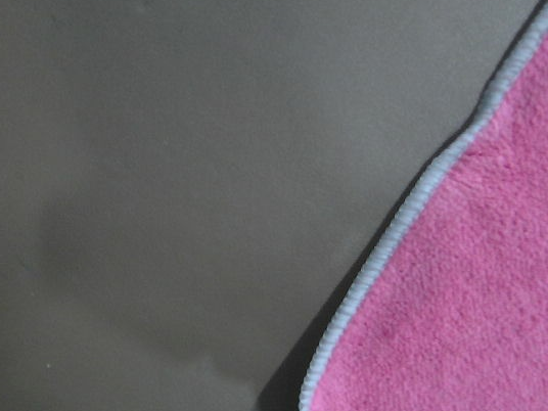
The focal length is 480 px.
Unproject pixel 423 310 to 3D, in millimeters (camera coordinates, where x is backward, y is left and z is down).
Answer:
(-163, -51, 36)

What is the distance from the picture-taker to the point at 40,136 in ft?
0.52

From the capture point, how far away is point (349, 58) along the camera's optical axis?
0.16 metres

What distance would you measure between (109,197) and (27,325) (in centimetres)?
5.4

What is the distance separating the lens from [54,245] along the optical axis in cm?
16.3

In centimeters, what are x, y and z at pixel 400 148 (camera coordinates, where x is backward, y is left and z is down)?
(-16.1, -4.2, -1.9)

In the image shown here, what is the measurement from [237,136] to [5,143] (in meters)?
0.08

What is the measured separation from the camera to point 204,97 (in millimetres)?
159

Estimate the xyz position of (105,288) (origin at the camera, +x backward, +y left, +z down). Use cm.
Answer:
(-16.4, 5.8, 2.9)

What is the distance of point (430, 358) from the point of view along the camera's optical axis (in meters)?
0.17

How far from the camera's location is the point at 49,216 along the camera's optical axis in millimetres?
162

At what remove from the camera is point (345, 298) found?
16.4 cm

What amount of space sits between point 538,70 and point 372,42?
0.180 feet

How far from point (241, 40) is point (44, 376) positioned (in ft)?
0.44

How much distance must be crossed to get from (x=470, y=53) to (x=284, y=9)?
63 millimetres

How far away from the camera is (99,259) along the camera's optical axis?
163mm

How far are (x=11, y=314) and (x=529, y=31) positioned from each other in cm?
20.0

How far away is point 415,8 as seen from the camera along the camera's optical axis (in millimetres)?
157
